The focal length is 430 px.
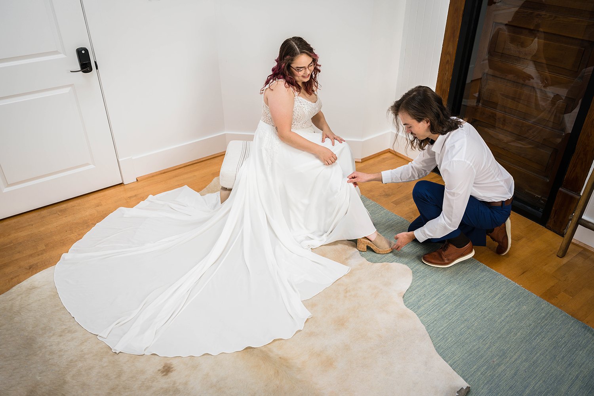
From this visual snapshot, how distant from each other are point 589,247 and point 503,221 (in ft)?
2.55

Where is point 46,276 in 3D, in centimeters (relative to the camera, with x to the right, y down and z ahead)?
(-148, 46, 255)

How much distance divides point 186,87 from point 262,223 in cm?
164

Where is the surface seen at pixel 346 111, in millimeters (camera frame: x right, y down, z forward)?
(419, -732, 3662)

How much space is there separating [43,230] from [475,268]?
2.91 meters

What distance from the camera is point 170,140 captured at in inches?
146

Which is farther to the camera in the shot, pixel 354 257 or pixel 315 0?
pixel 315 0

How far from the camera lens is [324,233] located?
2.77m

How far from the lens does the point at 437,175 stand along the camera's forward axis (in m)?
3.69

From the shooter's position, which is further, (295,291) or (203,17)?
(203,17)

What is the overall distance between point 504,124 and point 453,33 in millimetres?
775

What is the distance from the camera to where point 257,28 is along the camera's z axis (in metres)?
3.44

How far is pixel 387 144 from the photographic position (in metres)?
4.05

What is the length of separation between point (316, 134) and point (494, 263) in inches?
55.3

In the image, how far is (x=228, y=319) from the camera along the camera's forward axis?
7.22 ft

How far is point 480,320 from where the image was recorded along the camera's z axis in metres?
2.28

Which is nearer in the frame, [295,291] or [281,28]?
[295,291]

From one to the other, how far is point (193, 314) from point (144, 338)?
253 mm

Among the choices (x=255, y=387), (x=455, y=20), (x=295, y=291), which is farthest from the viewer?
(x=455, y=20)

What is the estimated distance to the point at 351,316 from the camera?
227cm

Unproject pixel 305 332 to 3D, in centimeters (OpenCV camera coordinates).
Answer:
(4, 68, 219)

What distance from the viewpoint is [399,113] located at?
238 centimetres

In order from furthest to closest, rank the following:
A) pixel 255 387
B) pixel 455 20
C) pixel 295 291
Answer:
pixel 455 20 > pixel 295 291 > pixel 255 387
